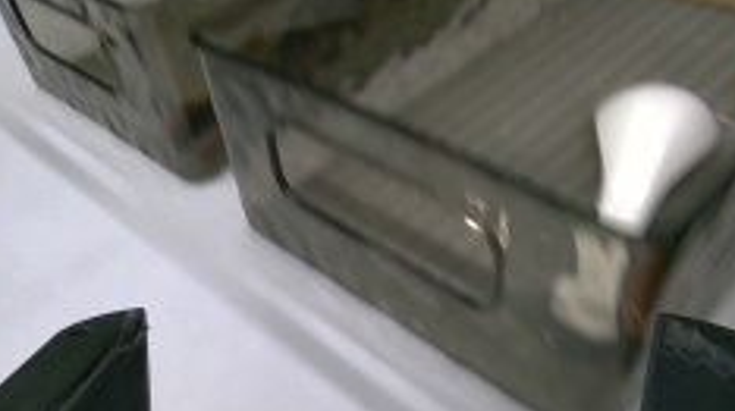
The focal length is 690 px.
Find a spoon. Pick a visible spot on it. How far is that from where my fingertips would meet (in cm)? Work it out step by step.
Where the fingertips would meet: at (380, 338), depth ~ 11.2 cm
Spoon: at (658, 127), depth ~ 24.3 cm
Forward = object depth - fingertip depth = 24.3 - 11.2 = 13.1 cm
Right of the fingertips ~ 11.0 cm
Down from the fingertips ~ -6.8 cm
Total distance = sqrt(forward**2 + right**2 + down**2) = sqrt(13.1**2 + 11.0**2 + (-6.8)**2) = 18.4 cm
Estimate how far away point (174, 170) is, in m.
0.286
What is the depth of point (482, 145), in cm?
27.3
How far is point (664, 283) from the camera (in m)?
0.140
